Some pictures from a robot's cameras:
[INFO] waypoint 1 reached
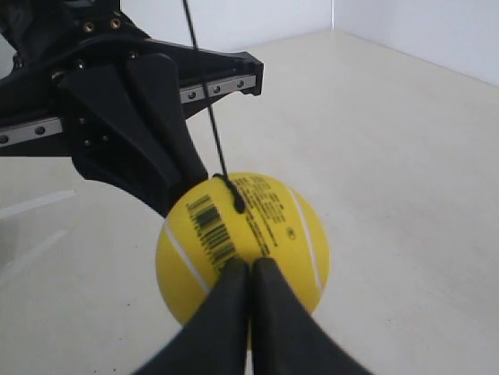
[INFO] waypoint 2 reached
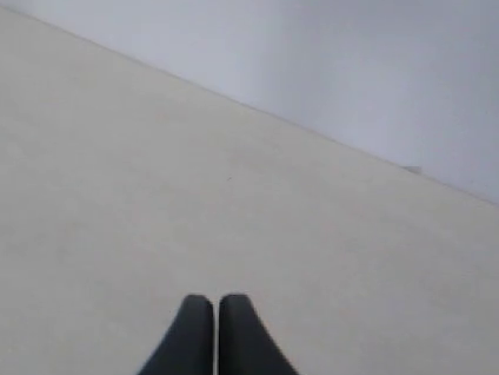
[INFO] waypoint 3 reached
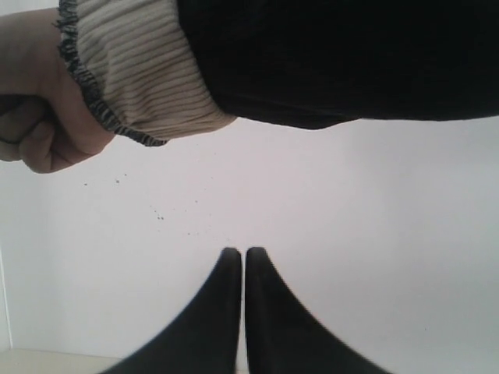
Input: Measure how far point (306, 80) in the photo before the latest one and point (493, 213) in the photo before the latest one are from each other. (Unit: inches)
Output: Approximately 9.2 in.
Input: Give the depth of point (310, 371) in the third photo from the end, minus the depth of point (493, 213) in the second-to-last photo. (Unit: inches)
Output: -20.3 in.
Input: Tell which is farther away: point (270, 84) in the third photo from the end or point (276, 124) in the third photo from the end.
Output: Point (270, 84) in the third photo from the end.
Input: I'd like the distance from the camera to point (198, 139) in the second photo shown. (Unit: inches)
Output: Approximately 25.8 in.
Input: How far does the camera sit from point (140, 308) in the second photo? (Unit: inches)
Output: Approximately 17.2 in.
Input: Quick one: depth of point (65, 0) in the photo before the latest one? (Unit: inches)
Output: Approximately 32.3 in.
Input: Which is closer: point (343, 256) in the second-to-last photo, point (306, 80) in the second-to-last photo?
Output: Point (343, 256) in the second-to-last photo.
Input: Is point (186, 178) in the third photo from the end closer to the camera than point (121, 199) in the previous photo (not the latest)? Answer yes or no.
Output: Yes.
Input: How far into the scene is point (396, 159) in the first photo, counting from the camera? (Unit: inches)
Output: Approximately 20.6 in.
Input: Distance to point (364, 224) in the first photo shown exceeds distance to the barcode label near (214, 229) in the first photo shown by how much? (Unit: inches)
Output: Approximately 12.0 in.
